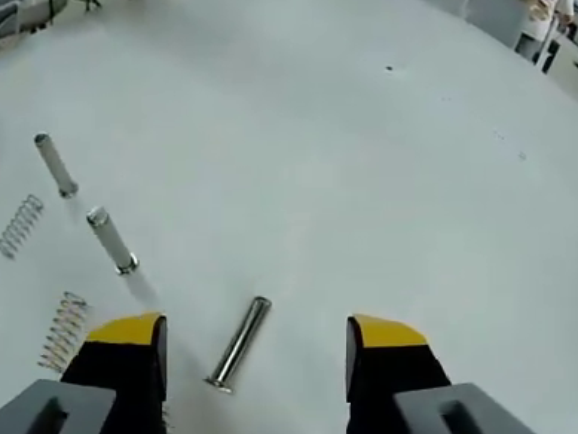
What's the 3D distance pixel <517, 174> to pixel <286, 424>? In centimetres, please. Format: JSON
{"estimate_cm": 35.3}
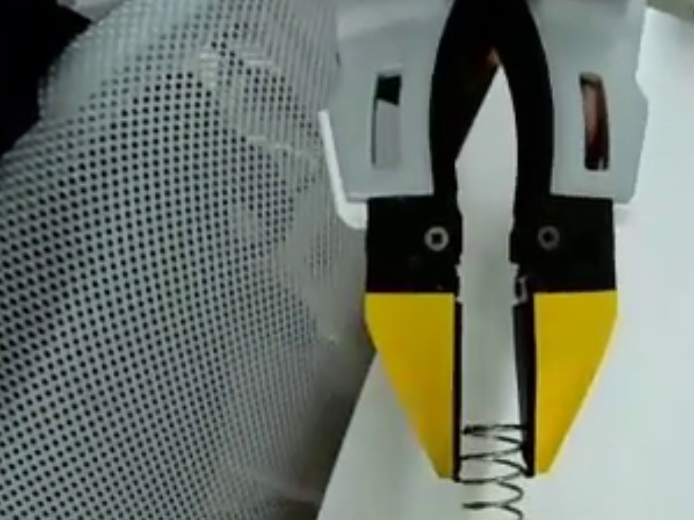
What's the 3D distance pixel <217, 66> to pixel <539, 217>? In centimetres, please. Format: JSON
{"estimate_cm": 14.0}
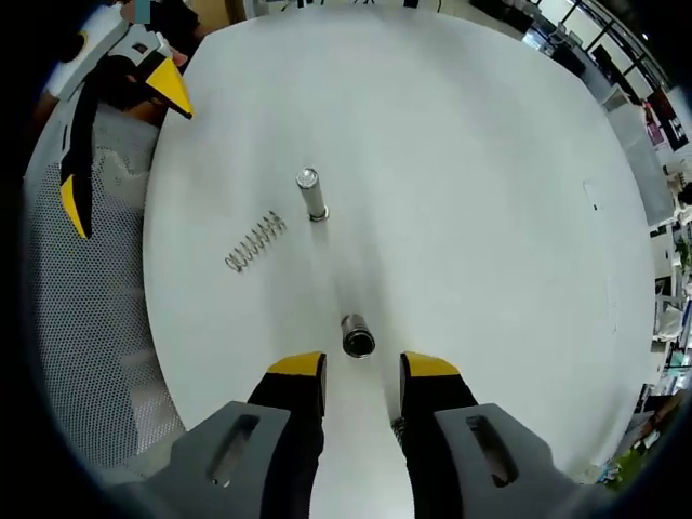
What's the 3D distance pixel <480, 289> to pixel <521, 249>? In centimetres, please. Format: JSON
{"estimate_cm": 6.5}
